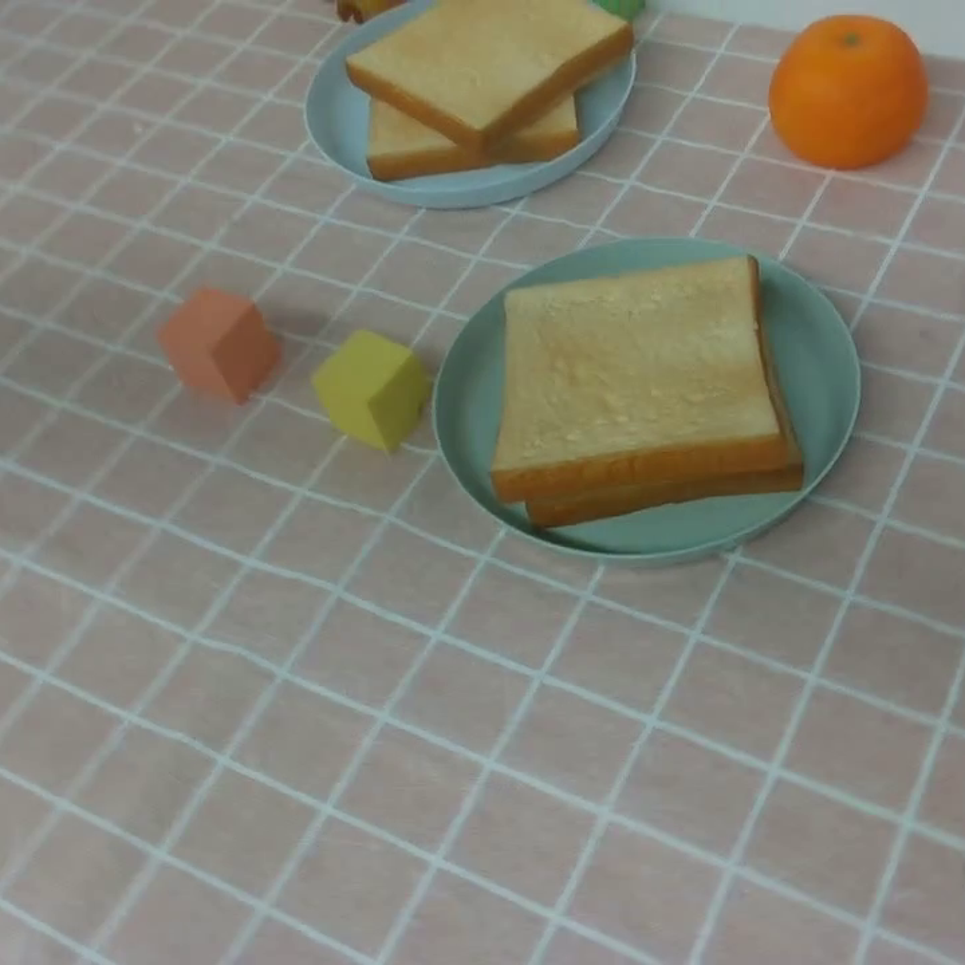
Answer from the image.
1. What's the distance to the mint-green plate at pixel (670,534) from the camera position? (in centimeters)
Somewhere near 49.9 centimeters.
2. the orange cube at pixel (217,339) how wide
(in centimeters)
Probably around 4.9 centimeters.
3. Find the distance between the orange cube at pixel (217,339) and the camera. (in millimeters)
557 millimeters or so.
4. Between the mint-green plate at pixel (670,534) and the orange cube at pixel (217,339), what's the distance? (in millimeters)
Around 229 millimeters, point to point.
